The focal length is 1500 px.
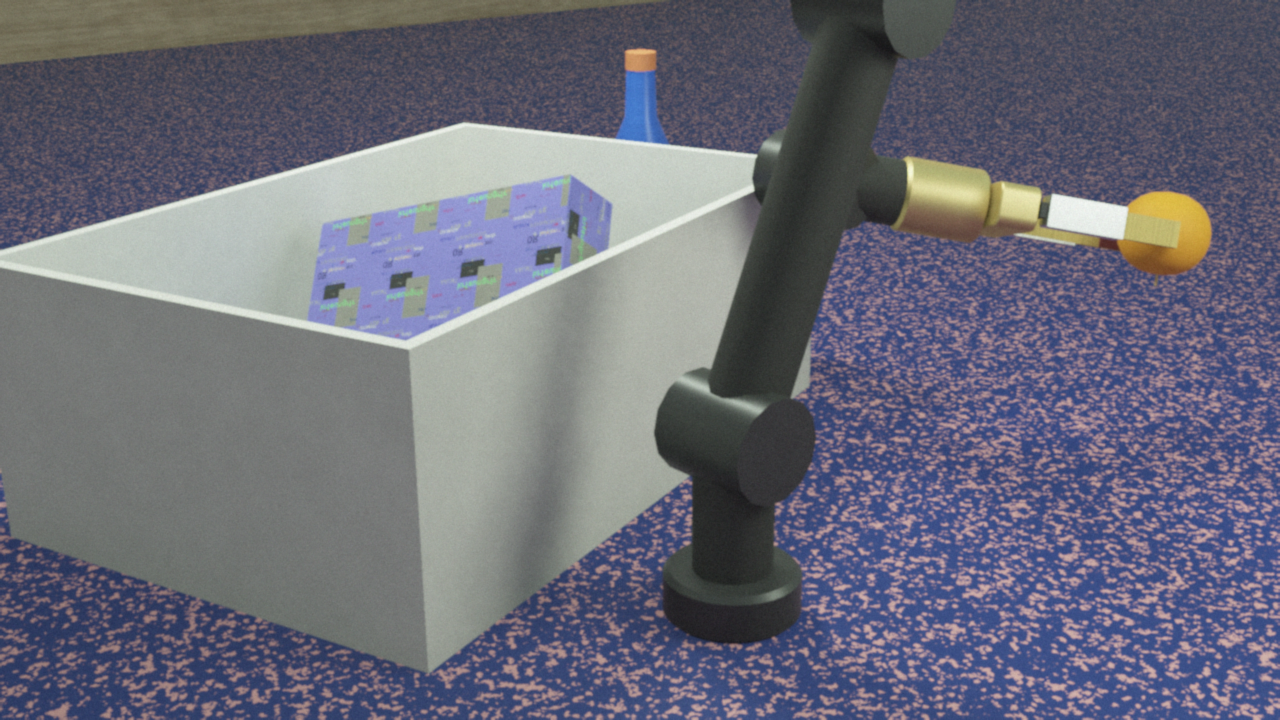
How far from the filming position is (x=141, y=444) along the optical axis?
103.6 centimetres

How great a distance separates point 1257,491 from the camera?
1214 millimetres

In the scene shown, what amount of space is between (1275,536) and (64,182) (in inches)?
72.53

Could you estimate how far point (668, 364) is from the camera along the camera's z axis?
46.51 inches

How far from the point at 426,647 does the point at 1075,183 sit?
1.594 m

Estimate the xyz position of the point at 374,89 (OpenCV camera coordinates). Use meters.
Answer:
(-0.551, -0.562, 3.108)

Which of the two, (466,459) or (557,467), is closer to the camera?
(466,459)

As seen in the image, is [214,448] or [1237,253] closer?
[214,448]

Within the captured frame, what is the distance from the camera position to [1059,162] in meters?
2.402

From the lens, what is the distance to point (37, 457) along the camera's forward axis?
1101mm

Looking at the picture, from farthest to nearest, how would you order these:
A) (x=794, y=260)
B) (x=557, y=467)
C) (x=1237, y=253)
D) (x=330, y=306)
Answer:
(x=1237, y=253), (x=330, y=306), (x=557, y=467), (x=794, y=260)

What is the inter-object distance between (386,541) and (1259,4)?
4246 millimetres

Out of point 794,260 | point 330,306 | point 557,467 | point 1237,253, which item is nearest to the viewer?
point 794,260

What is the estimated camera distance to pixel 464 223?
4.056ft

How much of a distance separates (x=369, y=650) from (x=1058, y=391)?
0.749 meters

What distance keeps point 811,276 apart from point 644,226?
0.534 metres

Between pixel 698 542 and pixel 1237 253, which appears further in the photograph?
pixel 1237 253

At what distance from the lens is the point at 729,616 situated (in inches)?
38.61

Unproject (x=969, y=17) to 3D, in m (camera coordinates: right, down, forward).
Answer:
(0.929, -0.966, 4.221)

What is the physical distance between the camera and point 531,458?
3.365ft

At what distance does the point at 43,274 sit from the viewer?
1039 mm

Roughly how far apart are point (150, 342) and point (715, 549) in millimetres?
401

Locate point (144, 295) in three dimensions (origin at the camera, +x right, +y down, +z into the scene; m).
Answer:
(-0.328, -0.043, 0.991)
